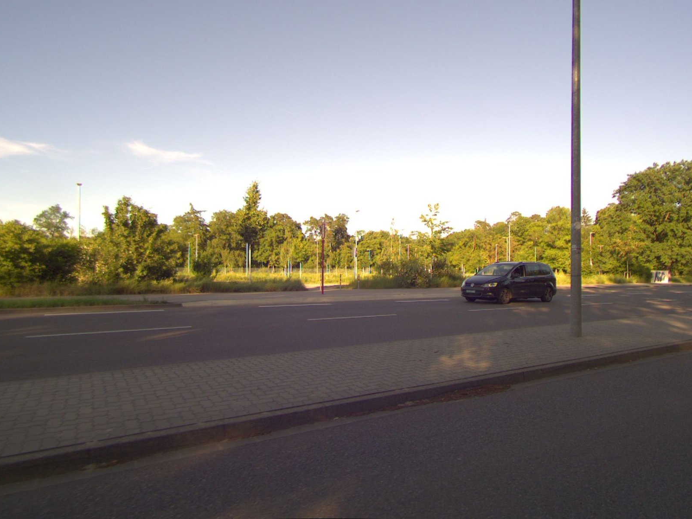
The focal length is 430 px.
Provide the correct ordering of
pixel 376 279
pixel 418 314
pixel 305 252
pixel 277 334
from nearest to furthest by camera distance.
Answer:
pixel 277 334 → pixel 418 314 → pixel 376 279 → pixel 305 252

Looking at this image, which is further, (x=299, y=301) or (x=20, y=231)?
(x=20, y=231)

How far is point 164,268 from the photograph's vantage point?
21637mm

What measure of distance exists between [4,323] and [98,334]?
2.69 m

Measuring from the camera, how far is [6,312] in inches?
394

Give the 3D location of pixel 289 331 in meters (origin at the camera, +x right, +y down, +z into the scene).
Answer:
(-1.14, 1.38, 8.54)

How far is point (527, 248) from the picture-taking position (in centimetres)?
7068

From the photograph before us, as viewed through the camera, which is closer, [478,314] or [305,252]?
[478,314]

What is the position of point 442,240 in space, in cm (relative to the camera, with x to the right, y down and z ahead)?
(755, -142, 3380)

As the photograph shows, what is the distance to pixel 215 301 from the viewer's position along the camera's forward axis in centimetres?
1370

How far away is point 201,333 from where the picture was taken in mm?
7921

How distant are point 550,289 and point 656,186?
7096cm

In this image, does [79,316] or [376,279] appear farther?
[376,279]

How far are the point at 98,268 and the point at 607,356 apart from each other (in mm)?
20309

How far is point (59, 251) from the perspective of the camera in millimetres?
19411

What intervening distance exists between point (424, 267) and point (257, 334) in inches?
1131

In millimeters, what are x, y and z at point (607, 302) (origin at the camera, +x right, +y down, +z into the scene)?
(9791, 1547, 16300)

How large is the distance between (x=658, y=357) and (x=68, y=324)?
10.7 meters

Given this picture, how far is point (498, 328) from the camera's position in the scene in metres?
8.56

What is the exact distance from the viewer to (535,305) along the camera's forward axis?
1450 cm

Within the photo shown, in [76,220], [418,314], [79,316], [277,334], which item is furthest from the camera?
[76,220]

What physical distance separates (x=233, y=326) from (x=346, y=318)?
281 centimetres

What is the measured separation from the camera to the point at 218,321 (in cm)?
943
